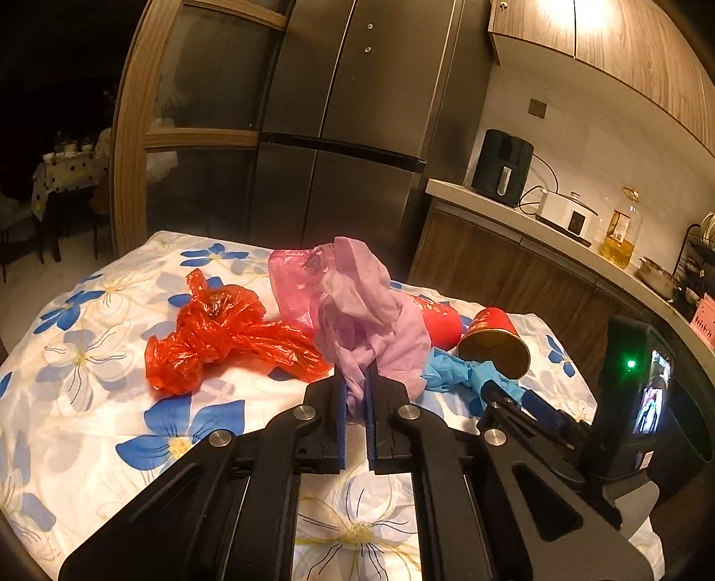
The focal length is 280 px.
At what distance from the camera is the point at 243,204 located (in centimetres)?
115.5

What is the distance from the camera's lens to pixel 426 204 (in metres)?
0.87

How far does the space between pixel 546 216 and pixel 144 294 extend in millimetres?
1193

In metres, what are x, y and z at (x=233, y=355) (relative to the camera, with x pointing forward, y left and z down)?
(0.217, 0.105, 0.054)

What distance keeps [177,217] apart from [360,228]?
2.520 feet

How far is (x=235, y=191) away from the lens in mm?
1135

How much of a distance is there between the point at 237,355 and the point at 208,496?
0.621 ft

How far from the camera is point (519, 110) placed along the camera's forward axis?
0.95 meters

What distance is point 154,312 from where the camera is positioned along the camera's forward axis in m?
0.23

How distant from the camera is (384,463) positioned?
6.5 centimetres

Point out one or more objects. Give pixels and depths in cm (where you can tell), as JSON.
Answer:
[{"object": "flowered white-and-blue tablecloth", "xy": [90, 380]}, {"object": "knotted red-orange plastic bag", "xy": [224, 335], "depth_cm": 18.5}, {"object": "crumpled lilac glove", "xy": [370, 322], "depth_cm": 10.6}]

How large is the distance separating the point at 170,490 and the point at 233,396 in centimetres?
15.0

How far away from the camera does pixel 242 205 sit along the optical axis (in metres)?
1.17

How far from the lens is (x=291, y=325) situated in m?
0.22

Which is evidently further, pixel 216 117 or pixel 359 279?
pixel 216 117

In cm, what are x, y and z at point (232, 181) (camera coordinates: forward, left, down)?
(109.7, 55.9, -50.5)

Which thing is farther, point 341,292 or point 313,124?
point 313,124

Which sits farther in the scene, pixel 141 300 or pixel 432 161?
pixel 432 161
